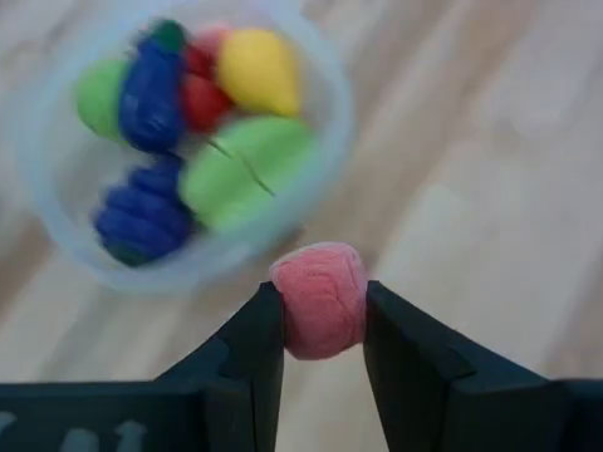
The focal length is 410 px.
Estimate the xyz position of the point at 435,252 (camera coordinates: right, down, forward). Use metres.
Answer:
(0.069, 0.014, 0.215)

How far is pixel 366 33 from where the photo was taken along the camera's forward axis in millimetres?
264

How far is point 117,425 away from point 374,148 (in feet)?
0.72

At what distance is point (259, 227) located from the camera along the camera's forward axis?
18.9 centimetres

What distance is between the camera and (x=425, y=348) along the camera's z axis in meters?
0.07

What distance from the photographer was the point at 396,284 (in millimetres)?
213

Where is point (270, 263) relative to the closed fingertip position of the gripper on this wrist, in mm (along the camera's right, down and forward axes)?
(-22, 0, 117)

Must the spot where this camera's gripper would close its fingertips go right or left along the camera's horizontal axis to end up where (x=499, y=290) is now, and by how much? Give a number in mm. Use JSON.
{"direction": "right", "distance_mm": 93}

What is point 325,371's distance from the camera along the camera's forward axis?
205 mm

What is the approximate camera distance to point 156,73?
8.26 inches

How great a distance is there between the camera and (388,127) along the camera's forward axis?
0.791 ft

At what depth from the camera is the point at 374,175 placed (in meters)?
0.23

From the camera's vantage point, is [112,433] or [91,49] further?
[91,49]

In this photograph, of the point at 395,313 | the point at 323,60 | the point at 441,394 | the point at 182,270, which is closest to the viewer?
the point at 441,394

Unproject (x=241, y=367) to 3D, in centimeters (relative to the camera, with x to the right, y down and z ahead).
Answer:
(-0.9, 2.2, 6.2)

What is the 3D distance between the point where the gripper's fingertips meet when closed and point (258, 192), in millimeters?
95

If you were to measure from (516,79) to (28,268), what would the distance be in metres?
0.32

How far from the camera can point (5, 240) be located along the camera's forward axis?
0.26 metres

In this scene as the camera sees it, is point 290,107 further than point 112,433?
Yes

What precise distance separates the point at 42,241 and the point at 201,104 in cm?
13.8

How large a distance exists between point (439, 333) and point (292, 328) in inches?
1.42

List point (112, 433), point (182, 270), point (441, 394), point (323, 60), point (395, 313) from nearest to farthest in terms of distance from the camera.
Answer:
point (112, 433), point (441, 394), point (395, 313), point (182, 270), point (323, 60)

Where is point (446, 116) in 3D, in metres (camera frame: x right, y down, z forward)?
(0.083, -0.063, 0.238)

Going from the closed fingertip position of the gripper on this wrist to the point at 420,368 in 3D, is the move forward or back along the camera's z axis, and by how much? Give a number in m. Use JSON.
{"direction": "back", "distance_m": 0.042}

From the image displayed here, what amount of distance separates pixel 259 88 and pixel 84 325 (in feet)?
0.56

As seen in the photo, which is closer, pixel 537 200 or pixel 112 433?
pixel 112 433

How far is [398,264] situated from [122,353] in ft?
0.53
